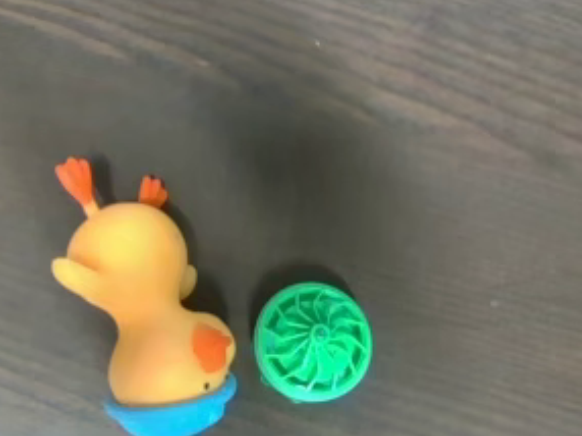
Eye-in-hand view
**Question:** Judging by the image, how wide do you think the green ball near (314, 341) is?
[1] 1 cm
[2] 5 cm
[3] 2 cm
[4] 11 cm
**Answer:** 2

